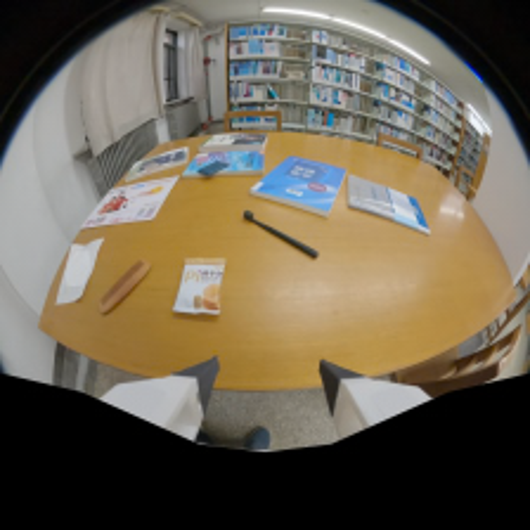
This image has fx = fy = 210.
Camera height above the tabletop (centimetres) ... 27.1
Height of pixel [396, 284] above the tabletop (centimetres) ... 0.0
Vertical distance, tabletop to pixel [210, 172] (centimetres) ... 1.8
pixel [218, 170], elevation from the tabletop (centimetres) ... 1.6
